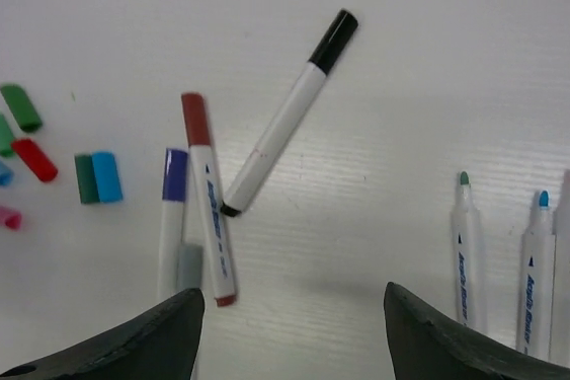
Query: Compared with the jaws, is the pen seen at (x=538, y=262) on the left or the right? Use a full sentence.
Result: From the hand's current position, the pen seen at (x=538, y=262) is to the right.
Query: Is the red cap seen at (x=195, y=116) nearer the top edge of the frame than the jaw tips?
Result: Yes.
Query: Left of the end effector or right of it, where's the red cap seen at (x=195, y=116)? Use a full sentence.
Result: Horizontally, the red cap seen at (x=195, y=116) is offset from the gripper to the left.
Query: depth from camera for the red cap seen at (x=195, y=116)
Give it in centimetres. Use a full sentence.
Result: The red cap seen at (x=195, y=116) has a depth from the camera of 22.2 centimetres.
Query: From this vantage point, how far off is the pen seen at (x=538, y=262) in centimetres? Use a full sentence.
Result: The estimated depth of the pen seen at (x=538, y=262) from the camera is 18.7 centimetres.
